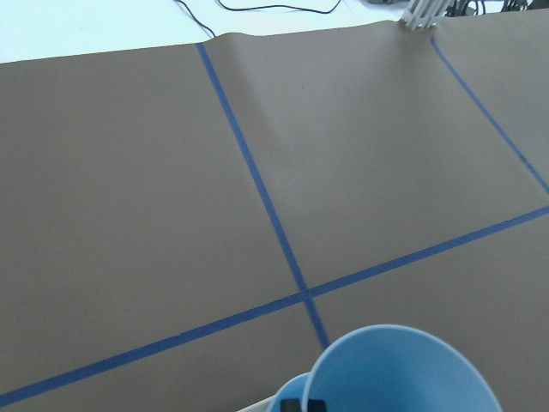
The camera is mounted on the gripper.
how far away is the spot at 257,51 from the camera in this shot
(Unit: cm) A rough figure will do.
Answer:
59 cm
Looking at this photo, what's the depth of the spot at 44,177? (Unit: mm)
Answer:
427 mm
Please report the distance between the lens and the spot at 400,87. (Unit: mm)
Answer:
616 mm
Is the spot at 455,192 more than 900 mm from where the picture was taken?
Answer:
no
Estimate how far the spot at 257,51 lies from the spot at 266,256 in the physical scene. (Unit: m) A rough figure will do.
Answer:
0.33 m
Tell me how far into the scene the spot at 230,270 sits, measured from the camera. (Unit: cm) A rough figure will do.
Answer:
41 cm
